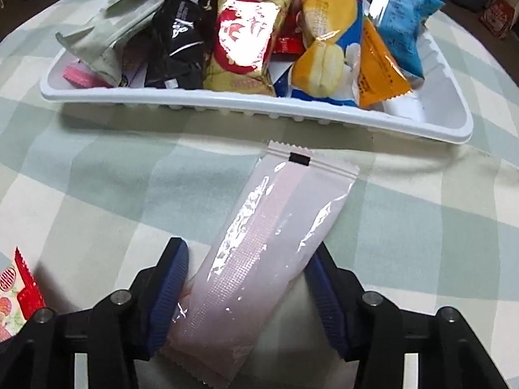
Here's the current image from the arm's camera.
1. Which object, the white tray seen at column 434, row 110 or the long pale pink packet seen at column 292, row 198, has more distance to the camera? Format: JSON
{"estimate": "white tray"}
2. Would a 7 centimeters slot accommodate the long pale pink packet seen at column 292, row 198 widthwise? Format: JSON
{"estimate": true}
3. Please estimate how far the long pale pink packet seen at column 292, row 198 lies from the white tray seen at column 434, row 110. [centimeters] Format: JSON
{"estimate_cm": 12.1}
